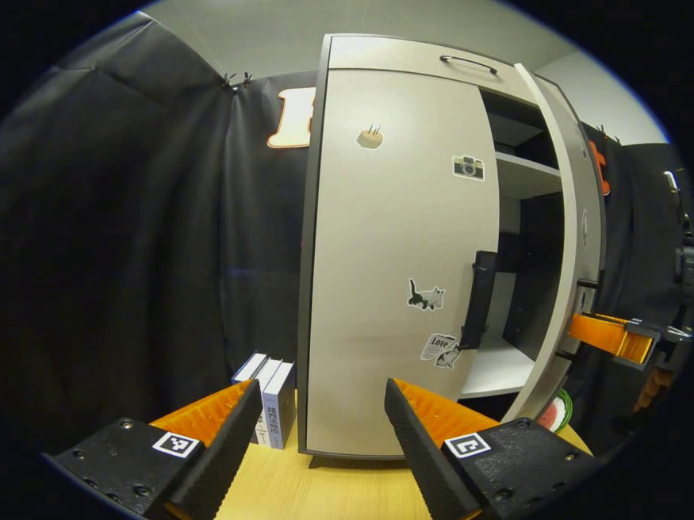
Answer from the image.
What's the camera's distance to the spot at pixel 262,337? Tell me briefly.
In camera coordinates, the spot at pixel 262,337 has a depth of 31.9in.
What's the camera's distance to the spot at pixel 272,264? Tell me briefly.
In camera coordinates, the spot at pixel 272,264 has a depth of 30.9in.
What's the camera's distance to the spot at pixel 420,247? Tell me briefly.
In camera coordinates, the spot at pixel 420,247 has a depth of 12.6in.
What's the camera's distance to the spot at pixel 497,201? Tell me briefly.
In camera coordinates, the spot at pixel 497,201 has a depth of 12.0in.
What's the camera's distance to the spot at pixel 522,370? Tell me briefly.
In camera coordinates, the spot at pixel 522,370 has a depth of 16.4in.
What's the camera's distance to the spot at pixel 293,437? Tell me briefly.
In camera coordinates, the spot at pixel 293,437 has a depth of 21.4in.
